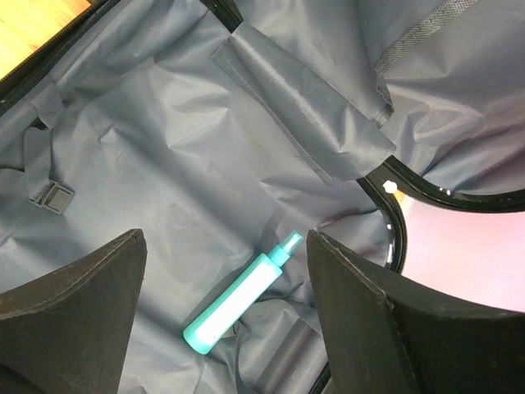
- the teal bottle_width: 3.3 cm
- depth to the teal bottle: 39.9 cm
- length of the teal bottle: 17.7 cm
